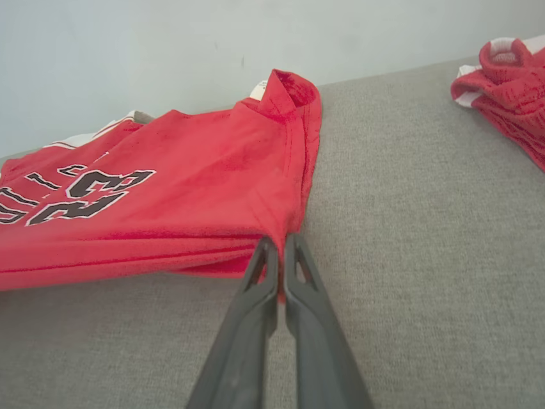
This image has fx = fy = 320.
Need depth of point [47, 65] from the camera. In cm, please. roughly 62.7cm
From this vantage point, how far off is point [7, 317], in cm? roughly 23.1cm
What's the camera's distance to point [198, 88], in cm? roughly 59.7cm
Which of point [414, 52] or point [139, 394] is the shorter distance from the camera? point [139, 394]
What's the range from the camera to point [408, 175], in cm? roughly 22.0cm
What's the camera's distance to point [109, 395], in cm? roughly 16.9cm
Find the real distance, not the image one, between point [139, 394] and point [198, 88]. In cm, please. roughly 53.6cm
